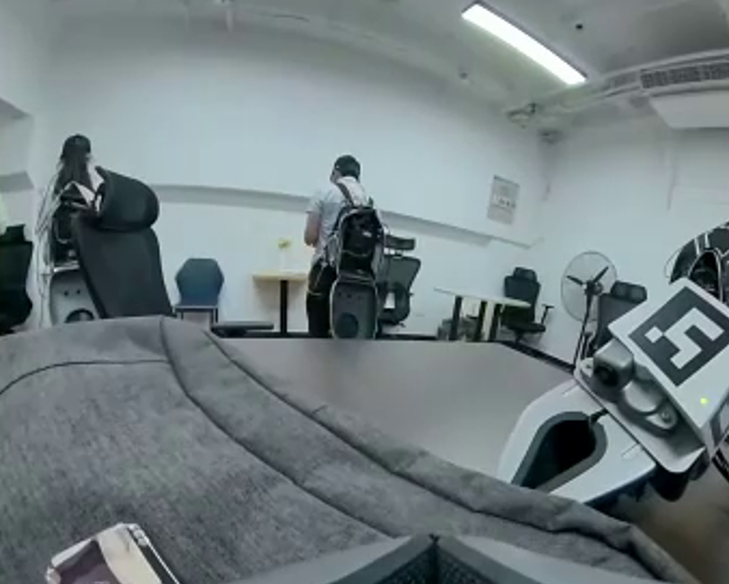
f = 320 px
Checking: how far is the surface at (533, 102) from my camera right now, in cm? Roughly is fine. 334 centimeters
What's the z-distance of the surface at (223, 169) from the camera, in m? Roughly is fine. 2.86 meters
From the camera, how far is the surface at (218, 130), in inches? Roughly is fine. 110 inches
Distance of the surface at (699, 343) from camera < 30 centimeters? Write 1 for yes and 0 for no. 1
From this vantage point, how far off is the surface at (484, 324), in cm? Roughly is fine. 357 centimeters
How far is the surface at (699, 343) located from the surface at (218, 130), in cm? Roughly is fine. 334 centimeters
